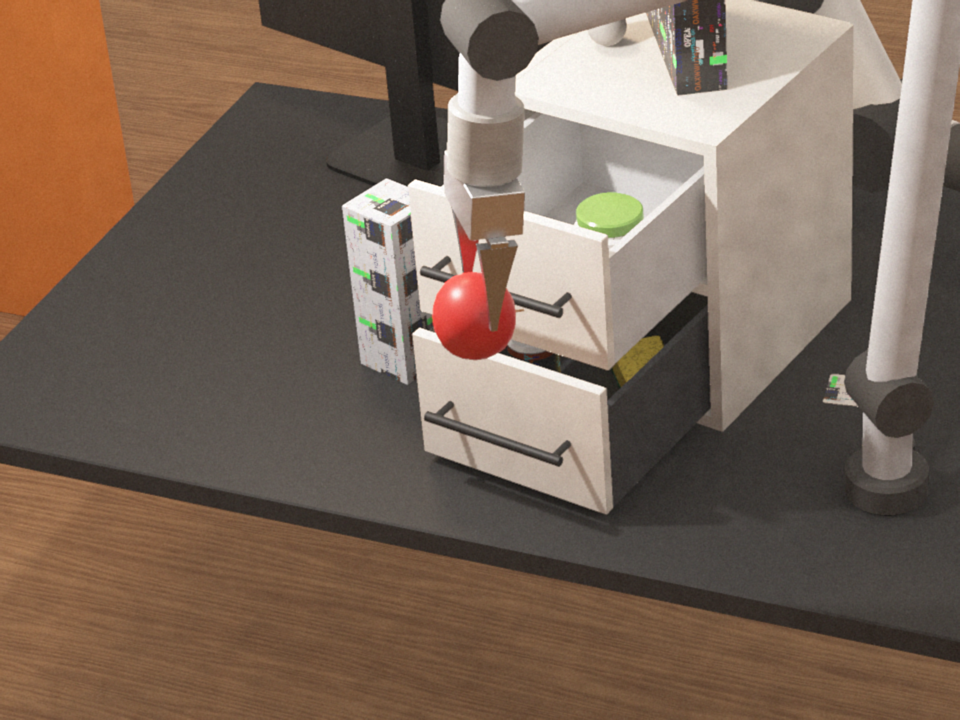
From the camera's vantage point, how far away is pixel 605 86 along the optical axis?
8.755 feet

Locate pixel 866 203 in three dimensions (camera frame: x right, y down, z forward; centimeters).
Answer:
(46.5, -18.8, 310.6)

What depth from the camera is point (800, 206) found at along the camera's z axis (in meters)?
2.754

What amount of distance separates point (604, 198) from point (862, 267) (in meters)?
0.510

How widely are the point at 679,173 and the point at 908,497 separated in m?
0.430

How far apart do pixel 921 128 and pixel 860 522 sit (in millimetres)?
435

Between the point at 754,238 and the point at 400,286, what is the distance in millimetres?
389

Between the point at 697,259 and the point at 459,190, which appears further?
the point at 697,259

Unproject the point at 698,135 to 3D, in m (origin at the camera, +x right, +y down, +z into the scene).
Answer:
(0.217, -0.223, 2.570)

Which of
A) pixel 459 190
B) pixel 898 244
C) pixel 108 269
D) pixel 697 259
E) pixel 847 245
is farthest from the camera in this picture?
pixel 108 269

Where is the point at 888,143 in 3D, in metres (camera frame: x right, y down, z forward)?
(0.452, -0.240, 2.861)

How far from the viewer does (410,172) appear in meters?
3.228

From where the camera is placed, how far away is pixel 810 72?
268.4cm

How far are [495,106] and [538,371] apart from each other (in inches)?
16.90

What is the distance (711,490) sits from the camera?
8.730 ft

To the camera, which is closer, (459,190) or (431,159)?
(459,190)

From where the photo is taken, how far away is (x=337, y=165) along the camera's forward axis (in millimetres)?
3256

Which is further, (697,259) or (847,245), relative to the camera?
(847,245)

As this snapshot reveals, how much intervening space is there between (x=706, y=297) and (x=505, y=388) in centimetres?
30.3

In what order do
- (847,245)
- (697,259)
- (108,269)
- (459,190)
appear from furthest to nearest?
1. (108,269)
2. (847,245)
3. (697,259)
4. (459,190)

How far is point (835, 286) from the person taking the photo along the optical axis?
2889 mm

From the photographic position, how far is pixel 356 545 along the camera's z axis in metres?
3.763

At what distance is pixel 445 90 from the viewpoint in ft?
16.069
